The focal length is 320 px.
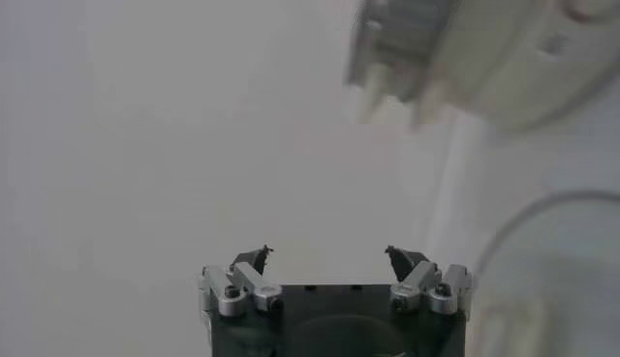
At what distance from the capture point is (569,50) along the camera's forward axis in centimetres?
24.8

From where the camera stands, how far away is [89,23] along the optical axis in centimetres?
61.5

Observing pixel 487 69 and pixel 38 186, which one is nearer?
pixel 487 69

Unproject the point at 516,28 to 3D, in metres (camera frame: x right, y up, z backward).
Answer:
(0.161, 0.118, -0.247)

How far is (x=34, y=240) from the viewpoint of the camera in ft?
1.840

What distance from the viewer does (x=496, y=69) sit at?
0.272 meters

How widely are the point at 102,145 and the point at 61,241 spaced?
7.31 inches

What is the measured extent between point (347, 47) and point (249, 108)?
23.4 centimetres

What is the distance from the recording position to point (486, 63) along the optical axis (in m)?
0.267

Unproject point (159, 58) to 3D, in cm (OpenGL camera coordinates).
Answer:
(-29.9, 23.7, -62.0)

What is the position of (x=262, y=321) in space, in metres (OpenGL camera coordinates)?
(-0.022, -0.062, -0.139)

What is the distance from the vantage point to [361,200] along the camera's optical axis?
625 millimetres

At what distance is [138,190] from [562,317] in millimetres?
629

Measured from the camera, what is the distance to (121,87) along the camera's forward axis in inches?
23.93

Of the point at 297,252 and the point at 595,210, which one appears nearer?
the point at 595,210

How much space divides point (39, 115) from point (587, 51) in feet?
2.615

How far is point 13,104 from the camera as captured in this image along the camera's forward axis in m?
0.584

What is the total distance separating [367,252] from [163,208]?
0.398 metres

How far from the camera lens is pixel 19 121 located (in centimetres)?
58.3

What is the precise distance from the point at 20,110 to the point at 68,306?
1.208 feet

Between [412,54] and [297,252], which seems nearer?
[412,54]
